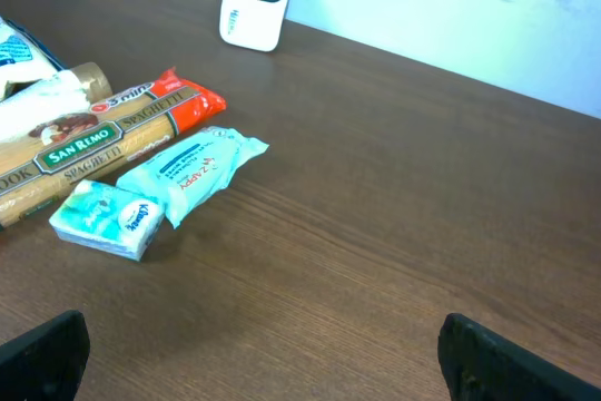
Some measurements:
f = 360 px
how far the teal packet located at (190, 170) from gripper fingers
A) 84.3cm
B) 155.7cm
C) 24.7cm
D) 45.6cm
C
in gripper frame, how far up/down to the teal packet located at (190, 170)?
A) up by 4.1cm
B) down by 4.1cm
B
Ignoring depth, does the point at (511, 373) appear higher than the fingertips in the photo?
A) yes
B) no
B
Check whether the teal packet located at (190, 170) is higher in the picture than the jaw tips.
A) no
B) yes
B
